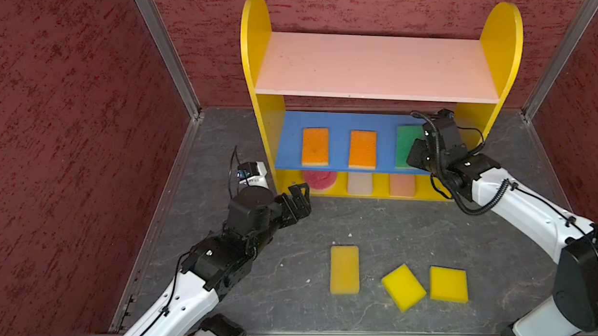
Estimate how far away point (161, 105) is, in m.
1.062
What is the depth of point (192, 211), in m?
0.980
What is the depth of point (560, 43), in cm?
105.7
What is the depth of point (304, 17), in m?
0.992
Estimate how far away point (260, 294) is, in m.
0.839
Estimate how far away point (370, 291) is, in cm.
84.5
